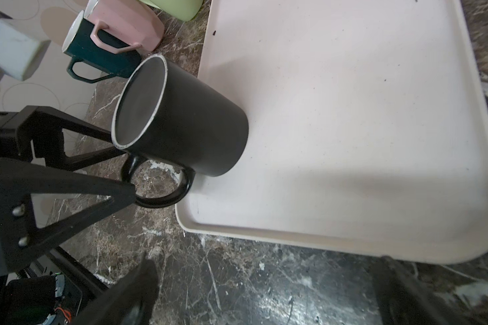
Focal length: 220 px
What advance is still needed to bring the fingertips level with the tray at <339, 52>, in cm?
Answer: 15 cm
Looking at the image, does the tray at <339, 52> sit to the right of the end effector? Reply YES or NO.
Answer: YES
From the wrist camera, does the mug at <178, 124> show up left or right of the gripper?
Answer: Left
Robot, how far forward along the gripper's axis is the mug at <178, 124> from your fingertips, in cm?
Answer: 10 cm
